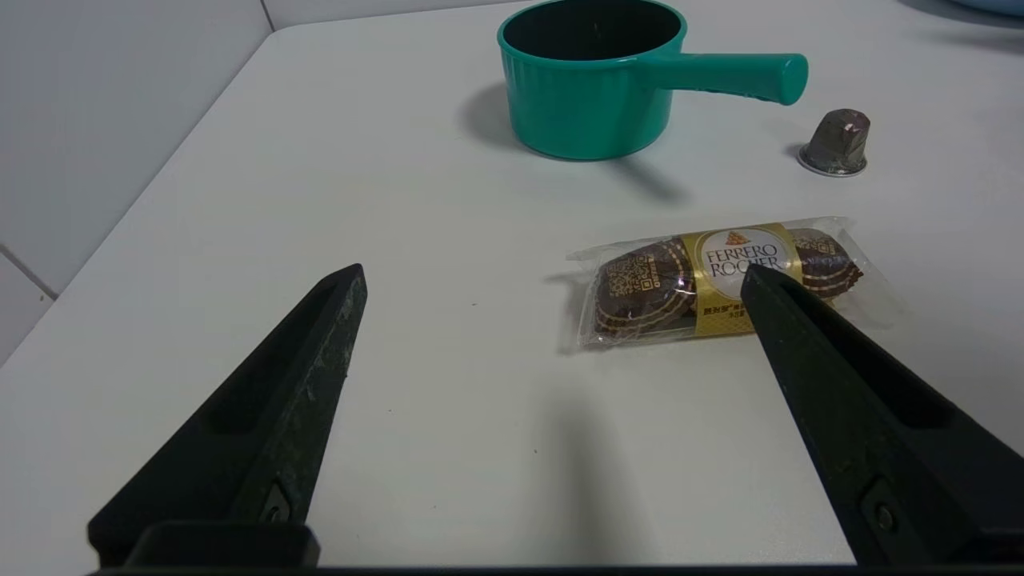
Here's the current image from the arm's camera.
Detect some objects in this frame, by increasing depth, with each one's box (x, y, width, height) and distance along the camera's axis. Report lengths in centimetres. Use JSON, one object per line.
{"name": "ferrero rocher chocolate pack", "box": [570, 217, 320, 129], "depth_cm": 20.4}
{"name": "green saucepan", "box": [498, 0, 310, 160], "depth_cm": 27.7}

